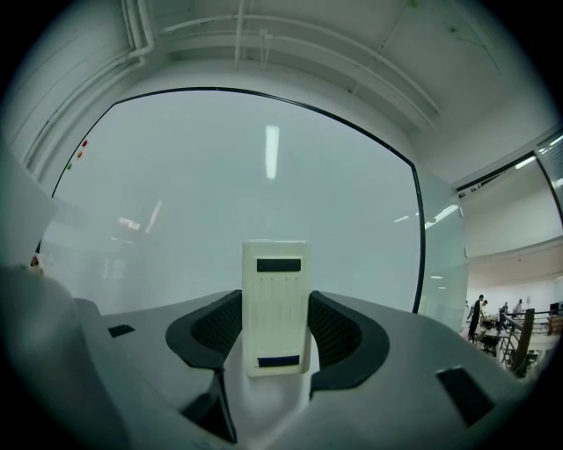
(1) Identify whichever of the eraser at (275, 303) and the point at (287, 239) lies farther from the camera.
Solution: point at (287, 239)
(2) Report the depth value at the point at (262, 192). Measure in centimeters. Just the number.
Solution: 17.5
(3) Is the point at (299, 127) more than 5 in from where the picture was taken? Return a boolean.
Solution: true
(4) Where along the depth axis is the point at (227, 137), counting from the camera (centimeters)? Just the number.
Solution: 19.2
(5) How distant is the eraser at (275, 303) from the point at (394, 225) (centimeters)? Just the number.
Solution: 24.5
